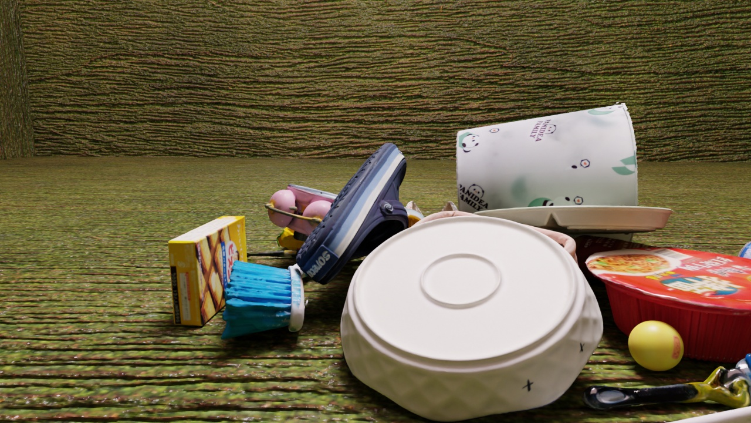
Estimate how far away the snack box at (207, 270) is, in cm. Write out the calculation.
Opposite edges: (207, 223), (207, 322)
True size ≈ 10.9 cm
Apparent size = 322 - 223 = 99 px
Focal length ≈ 540 px
Distance = focal length * true size / apparent size = 540 * 10.9 / 99 = 59.5 cm
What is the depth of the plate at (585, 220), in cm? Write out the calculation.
Opposite edges: (475, 214), (671, 214)
True size ≈ 24.2 cm
Apparent size = 671 - 475 = 196 px
Distance = focal length * true size / apparent size = 540 * 24.2 / 196 = 66.7 cm
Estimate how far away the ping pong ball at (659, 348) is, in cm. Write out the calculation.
Opposite edges: (628, 345), (683, 345)
True size ≈ 4.5 cm
Apparent size = 683 - 628 = 55 px
Distance = focal length * true size / apparent size = 540 * 4.5 / 55 = 44.2 cm
